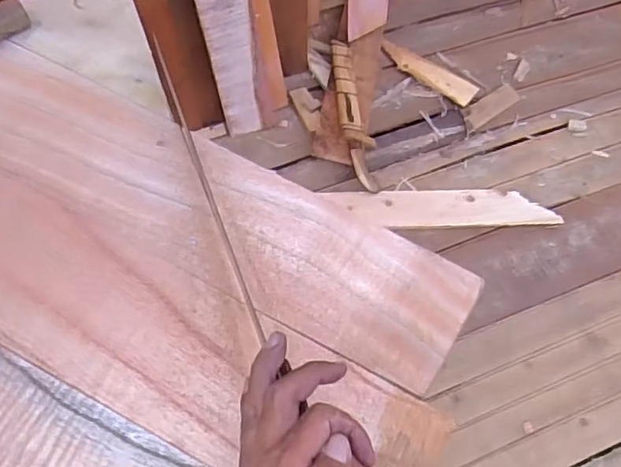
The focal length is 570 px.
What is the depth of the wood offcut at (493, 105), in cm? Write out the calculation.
Opposite edges: (464, 124), (516, 91)
Physical size ~ 16.6 cm
Size in pixels = sqrt((516 - 464)**2 + (124 - 91)**2) = 62 px
Distance = focal length * physical size / size in pixels = 570 * 16.6 / 62 = 152.6 cm
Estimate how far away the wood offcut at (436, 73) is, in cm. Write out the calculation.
Opposite edges: (381, 44), (473, 99)
Physical size ~ 29.5 cm
Size in pixels = sqrt((473 - 381)**2 + (99 - 44)**2) = 107 px
Distance = focal length * physical size / size in pixels = 570 * 29.5 / 107 = 157.1 cm
